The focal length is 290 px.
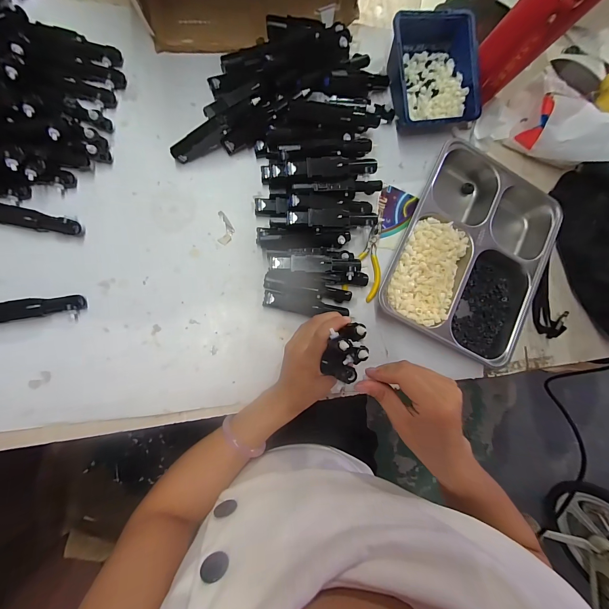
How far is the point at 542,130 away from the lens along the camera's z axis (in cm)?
41.4

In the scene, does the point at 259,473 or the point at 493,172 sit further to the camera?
the point at 493,172

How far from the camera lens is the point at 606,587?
1.00 metres

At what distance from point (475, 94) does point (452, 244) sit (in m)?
0.21

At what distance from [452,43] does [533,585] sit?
0.62 m

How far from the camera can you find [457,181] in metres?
0.45

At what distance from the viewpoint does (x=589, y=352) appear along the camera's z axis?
478 mm

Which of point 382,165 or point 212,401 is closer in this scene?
point 212,401

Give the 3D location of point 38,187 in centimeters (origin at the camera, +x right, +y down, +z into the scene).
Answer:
(-33.2, -14.6, 35.7)

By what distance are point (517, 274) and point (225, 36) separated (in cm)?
54.2

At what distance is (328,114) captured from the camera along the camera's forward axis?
365 mm

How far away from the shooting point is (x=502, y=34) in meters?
0.36

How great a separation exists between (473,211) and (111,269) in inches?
20.34

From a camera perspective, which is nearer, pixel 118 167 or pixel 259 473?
pixel 259 473

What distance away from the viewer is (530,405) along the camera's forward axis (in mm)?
1217

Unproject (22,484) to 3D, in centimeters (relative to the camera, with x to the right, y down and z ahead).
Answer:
(-63.3, 40.5, 64.1)

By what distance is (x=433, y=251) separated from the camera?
398 millimetres

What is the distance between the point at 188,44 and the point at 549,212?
573mm

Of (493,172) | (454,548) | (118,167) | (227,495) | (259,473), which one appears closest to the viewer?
(454,548)

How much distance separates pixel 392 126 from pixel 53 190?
469 millimetres

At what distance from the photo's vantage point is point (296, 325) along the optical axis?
1.296 feet

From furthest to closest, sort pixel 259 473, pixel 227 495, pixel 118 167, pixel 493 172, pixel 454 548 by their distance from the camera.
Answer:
pixel 493 172 → pixel 118 167 → pixel 259 473 → pixel 227 495 → pixel 454 548

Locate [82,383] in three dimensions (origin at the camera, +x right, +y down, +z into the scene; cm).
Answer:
(-27.5, 9.8, 35.5)
